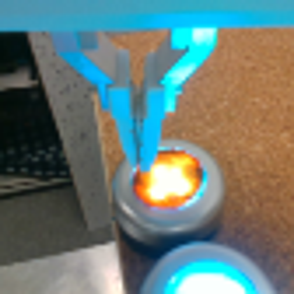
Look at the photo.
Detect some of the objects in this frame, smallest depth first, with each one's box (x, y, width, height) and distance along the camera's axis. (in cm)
- round gray light: [140, 242, 136, 52]; 17.6 cm
- round gray light: [112, 140, 112, 108]; 20.0 cm

